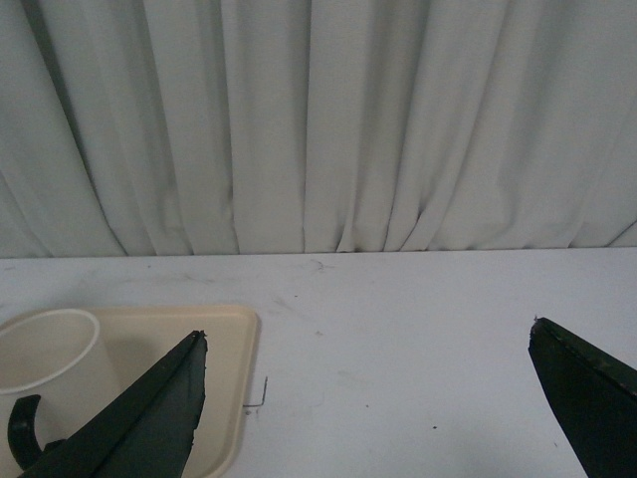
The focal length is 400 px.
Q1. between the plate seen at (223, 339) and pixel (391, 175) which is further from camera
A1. Pixel (391, 175).

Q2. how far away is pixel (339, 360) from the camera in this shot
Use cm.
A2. 43.8 centimeters.

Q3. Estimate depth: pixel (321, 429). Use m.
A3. 0.365 meters.

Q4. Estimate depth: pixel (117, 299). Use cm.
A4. 53.4 centimeters.

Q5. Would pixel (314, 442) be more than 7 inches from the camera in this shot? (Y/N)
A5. Y.

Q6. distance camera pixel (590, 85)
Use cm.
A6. 46.7 centimeters.

